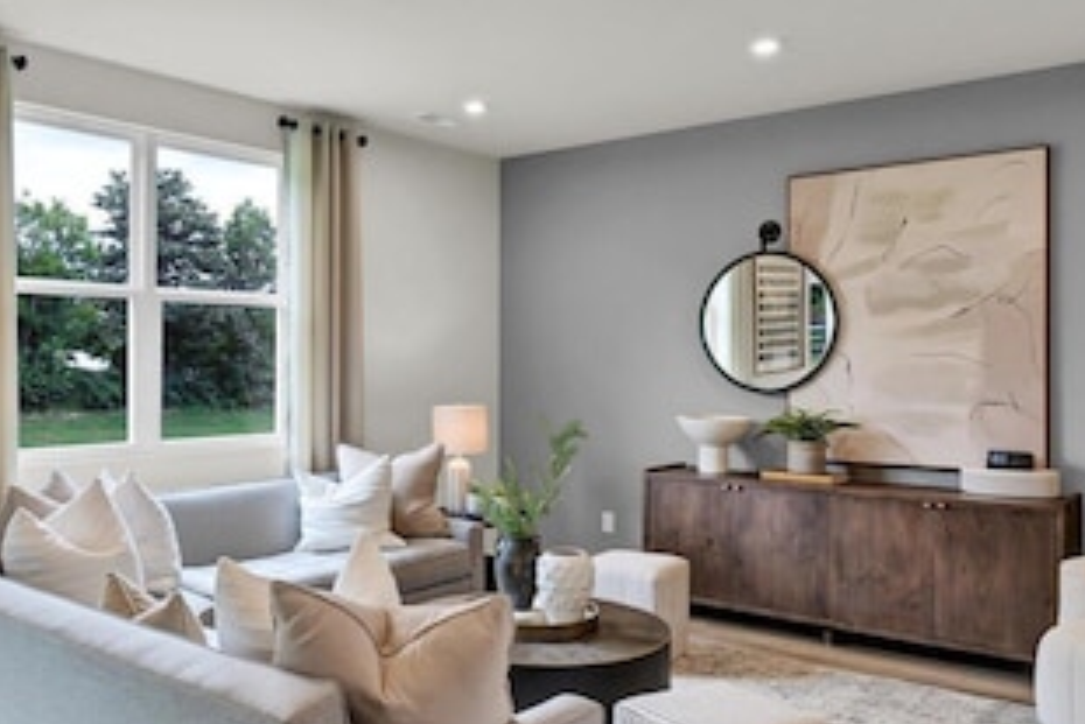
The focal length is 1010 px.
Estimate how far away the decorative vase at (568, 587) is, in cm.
354.1
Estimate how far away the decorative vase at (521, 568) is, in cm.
400.8
